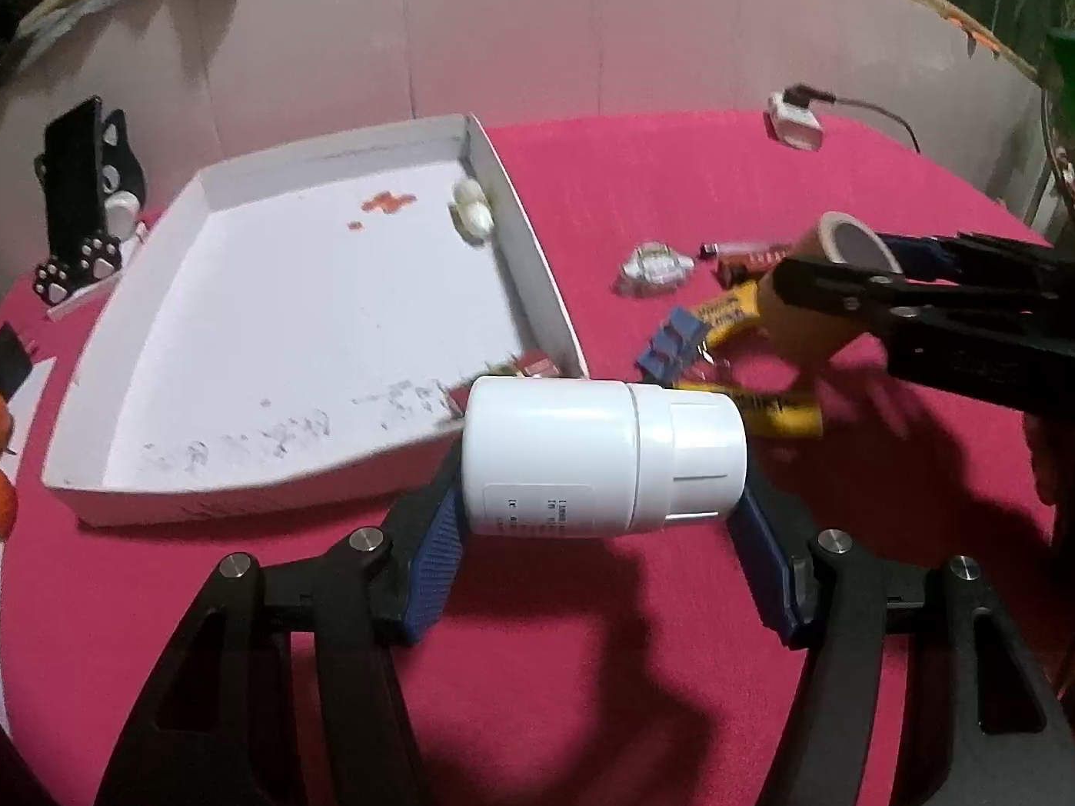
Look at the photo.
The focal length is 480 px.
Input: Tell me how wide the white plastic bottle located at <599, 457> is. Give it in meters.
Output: 0.033 meters
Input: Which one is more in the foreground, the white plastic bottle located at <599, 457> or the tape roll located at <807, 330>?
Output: the white plastic bottle
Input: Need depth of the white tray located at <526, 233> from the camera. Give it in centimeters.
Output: 22.3 centimeters
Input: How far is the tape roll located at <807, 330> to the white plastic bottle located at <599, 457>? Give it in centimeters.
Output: 11.9 centimeters
